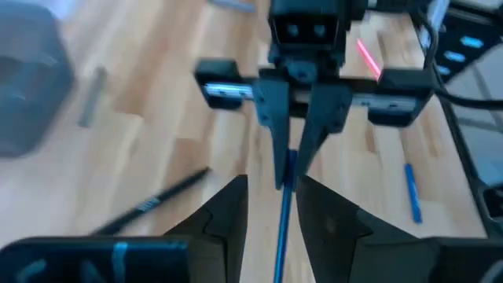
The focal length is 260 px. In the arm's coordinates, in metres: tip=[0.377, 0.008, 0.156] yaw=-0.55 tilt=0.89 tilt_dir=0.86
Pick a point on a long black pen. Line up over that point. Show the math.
Long black pen: pixel (115, 225)
Going straight down, the gripper lands at: (231, 247)
Gap right in the image ≈ -0.110 m
Gap up in the image ≈ 0.016 m
Image right, in the arm's axes = (cos(yaw), sin(yaw)) = (cos(-0.55), sin(-0.55)) = (0.853, -0.523)
Image up, in the arm's axes = (-sin(yaw), cos(yaw)) = (0.523, 0.853)
Move = gap right × image right + gap up × image up = -0.110 × (0.853, -0.523) + 0.016 × (0.523, 0.853) = (-0.085, 0.071) m
Goal = tip + move = (0.377, 0.008) + (-0.085, 0.071) = (0.292, 0.079) m
Distance to move = √((-0.085)² + 0.071²) = 0.111 m
Lined up before moving (within 0.02 m)? 0.111 ≥ 0.02, so no
